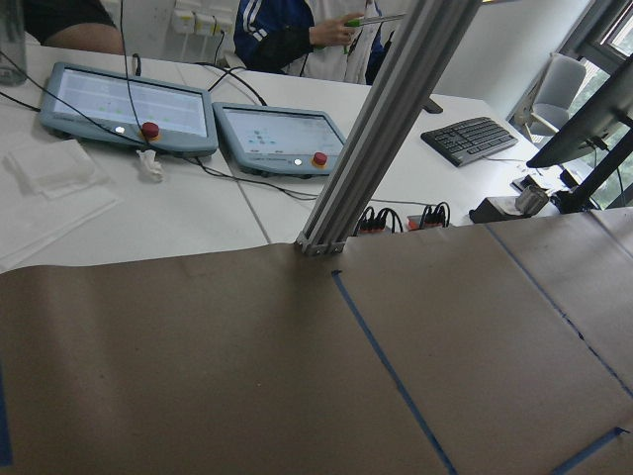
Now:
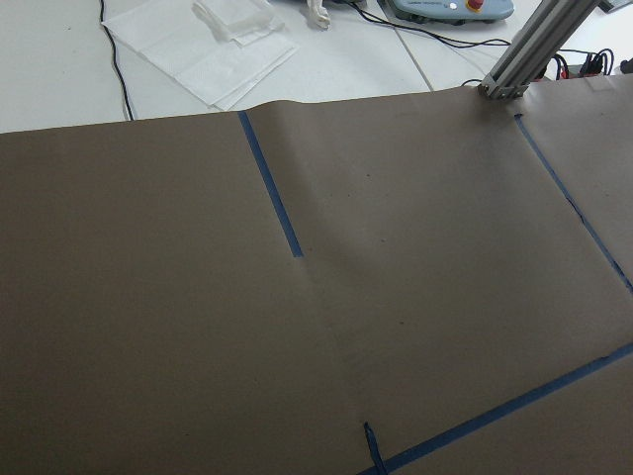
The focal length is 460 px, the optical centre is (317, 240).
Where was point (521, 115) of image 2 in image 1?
[340, 271]
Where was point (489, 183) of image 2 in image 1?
[291, 350]
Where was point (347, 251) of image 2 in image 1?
[78, 456]
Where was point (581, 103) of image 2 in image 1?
[408, 256]
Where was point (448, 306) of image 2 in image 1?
out of view
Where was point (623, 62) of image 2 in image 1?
[471, 211]
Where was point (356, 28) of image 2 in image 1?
[194, 181]
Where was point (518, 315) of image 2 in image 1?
out of view
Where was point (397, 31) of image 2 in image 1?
[239, 184]
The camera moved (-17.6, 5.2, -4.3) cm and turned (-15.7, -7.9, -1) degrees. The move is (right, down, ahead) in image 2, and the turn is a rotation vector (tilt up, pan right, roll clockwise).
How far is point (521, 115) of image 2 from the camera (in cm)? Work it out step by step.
Match in image 1: (340, 271)
Lens distortion: small
With the camera's turn undone = (340, 271) rotated by (15.7, 7.9, 1) degrees = (406, 144)
Shift in x = 406 − 521 = -115 px
Pixels from centre = 406 − 317 = 89 px
Depth = (focal length × move right − pixels from centre × move ahead) ÷ shift = (460 × (-17.6) − 89 × (-4.3)) ÷ (-115) = (-8096 − (-382.7)) ÷ (-115) = -7713.3 ÷ (-115) = 67.1 cm
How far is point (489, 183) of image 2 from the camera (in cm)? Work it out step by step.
Match in image 1: (291, 350)
Lens distortion: small
With the camera's turn undone = (291, 350) rotated by (15.7, 7.9, 1) degrees = (354, 222)
Shift in x = 354 − 489 = -135 px
Pixels from centre = 354 − 317 = 37 px
Depth = (focal length × move right − pixels from centre × move ahead) ÷ shift = (460 × (-17.6) − 37 × (-4.3)) ÷ (-135) = (-8096 − (-159.1)) ÷ (-135) = -7936.9 ÷ (-135) = 58.8 cm
